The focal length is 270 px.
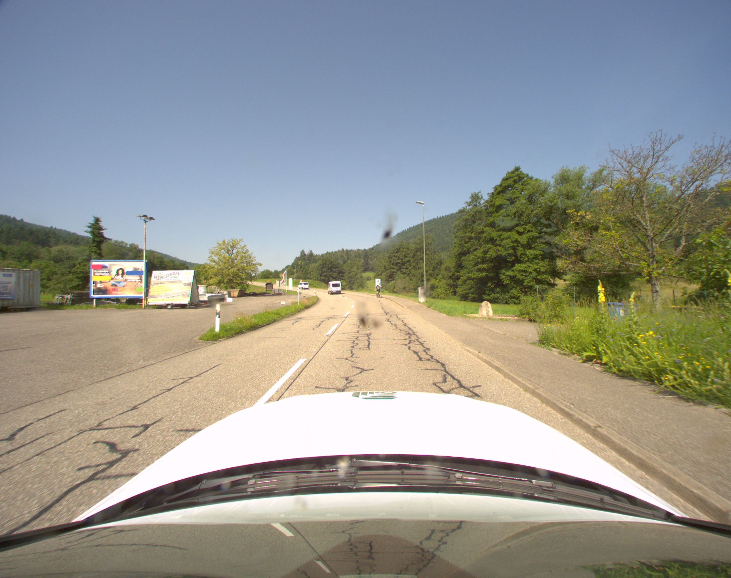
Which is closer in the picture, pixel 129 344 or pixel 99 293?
pixel 129 344

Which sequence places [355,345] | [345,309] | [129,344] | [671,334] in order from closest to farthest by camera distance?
[671,334], [355,345], [129,344], [345,309]

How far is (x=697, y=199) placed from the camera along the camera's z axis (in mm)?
12282

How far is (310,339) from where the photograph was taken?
8415 millimetres

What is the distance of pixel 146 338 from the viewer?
910 cm

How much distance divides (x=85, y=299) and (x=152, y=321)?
16.6 m

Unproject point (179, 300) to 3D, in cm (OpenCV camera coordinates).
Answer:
(-1405, 95, 2014)

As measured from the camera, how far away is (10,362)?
20.5 feet

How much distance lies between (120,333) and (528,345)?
1303 centimetres

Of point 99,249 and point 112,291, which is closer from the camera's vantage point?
point 112,291

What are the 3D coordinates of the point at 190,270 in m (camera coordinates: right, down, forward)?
(-13.71, -1.27, 20.83)

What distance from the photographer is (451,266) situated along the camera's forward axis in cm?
5804

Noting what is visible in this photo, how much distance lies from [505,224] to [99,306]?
1802 inches

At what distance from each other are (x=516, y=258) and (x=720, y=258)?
40504mm

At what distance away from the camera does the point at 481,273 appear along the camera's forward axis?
140 ft

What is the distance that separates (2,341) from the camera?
26.5 ft

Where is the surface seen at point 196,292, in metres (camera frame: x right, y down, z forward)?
(-13.61, 0.42, 21.33)

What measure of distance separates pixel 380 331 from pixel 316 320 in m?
5.75

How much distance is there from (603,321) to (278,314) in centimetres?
1453

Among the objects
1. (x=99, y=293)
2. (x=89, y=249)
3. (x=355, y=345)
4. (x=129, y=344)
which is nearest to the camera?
(x=355, y=345)

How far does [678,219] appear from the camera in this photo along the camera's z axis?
1368 centimetres

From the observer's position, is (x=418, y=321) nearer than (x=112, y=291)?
Yes

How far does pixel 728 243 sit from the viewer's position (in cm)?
554
